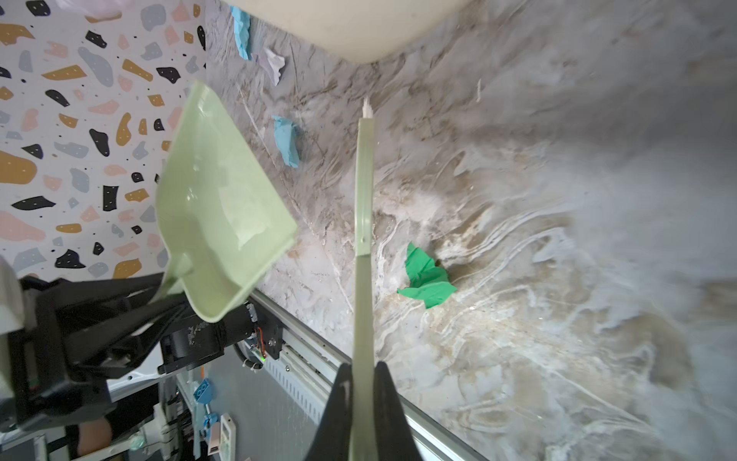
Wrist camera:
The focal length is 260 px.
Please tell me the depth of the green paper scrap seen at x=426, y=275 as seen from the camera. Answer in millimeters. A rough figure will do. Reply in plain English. The image puts the green paper scrap seen at x=426, y=275 at a depth of 259 mm.
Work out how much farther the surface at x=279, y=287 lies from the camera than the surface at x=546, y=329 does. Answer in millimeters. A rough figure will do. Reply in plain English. The depth of the surface at x=279, y=287 exceeds that of the surface at x=546, y=329 by 253 mm.
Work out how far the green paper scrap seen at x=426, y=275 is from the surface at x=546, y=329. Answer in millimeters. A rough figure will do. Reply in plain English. The green paper scrap seen at x=426, y=275 and the surface at x=546, y=329 are 103 mm apart.
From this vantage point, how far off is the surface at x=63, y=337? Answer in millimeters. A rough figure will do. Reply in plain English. Seen from the camera, the surface at x=63, y=337 lies at a depth of 179 mm.
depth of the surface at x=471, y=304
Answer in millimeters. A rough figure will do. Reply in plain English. Relative to the camera, the surface at x=471, y=304 sits at a depth of 241 mm.
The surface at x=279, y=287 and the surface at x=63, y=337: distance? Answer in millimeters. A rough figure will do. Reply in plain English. Measured point to point, the surface at x=279, y=287 and the surface at x=63, y=337 are 287 mm apart.
